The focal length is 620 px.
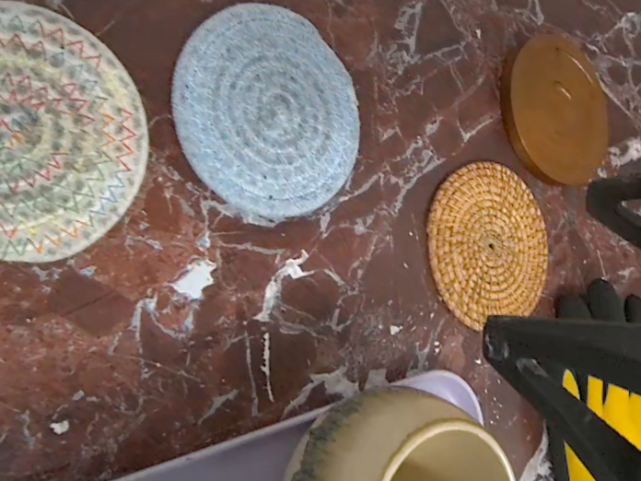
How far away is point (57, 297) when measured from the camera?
293 mm

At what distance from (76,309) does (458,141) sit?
24.0 cm

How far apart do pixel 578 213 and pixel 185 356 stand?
0.997 feet

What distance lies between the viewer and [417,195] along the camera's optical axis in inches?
15.16

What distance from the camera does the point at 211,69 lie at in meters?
0.324

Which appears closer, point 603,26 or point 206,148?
point 206,148

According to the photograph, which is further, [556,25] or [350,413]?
[556,25]

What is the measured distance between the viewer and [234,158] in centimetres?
32.7

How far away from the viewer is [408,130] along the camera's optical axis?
38.5cm

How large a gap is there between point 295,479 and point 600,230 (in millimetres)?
310

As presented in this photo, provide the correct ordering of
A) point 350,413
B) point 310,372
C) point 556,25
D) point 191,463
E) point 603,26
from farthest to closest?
point 603,26, point 556,25, point 310,372, point 191,463, point 350,413

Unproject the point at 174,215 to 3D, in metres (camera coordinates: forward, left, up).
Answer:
(0.318, 0.067, 0.013)

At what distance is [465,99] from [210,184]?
188 mm

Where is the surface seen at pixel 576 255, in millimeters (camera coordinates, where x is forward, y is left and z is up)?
(448, -195, -11)

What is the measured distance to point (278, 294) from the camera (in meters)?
0.338

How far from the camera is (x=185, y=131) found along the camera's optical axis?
1.036ft

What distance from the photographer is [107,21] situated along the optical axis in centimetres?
31.0

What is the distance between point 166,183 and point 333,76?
0.359ft

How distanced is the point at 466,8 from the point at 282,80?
16.0 cm

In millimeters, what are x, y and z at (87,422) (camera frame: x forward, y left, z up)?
(295, 96, -71)

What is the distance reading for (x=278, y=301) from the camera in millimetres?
338

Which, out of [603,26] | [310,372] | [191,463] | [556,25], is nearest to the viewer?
[191,463]
